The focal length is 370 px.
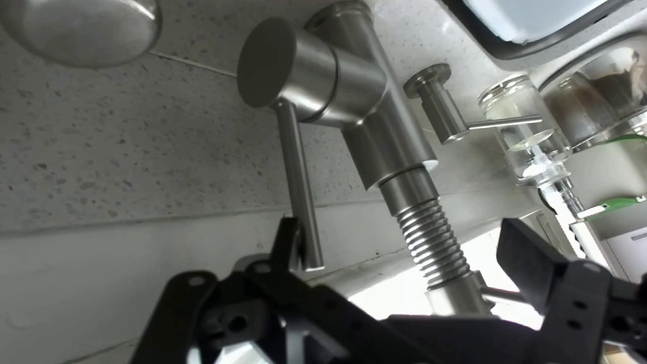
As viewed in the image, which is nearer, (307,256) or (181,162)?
(307,256)

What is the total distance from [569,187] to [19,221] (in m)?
0.512

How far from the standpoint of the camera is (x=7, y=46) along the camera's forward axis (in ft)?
0.513

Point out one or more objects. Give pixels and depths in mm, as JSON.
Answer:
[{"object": "faucet", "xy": [383, 126], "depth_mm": 219}, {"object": "slim metal lever", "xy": [299, 184], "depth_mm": 163}, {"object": "counter", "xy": [101, 176], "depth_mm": 163}, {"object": "round hub", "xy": [314, 76], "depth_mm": 178}]

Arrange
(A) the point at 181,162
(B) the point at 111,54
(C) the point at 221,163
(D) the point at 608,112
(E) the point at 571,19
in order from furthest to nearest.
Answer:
(D) the point at 608,112 → (E) the point at 571,19 → (C) the point at 221,163 → (A) the point at 181,162 → (B) the point at 111,54

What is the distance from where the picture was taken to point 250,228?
0.214 metres

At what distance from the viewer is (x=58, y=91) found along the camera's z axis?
6.45 inches

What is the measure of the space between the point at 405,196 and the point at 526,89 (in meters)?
0.351

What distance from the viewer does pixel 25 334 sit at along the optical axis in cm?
12.4

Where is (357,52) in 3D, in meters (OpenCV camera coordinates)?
(0.020, -0.082, 0.232)

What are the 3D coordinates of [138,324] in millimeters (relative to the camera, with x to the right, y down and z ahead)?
(-76, 57, 149)

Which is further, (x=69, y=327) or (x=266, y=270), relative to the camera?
(x=69, y=327)

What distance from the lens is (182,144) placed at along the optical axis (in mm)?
202

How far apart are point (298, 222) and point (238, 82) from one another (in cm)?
8.5

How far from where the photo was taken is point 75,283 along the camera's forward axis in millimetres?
140

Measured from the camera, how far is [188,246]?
7.11 inches

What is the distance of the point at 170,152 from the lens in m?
0.194

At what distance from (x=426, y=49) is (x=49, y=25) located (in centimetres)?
29.3
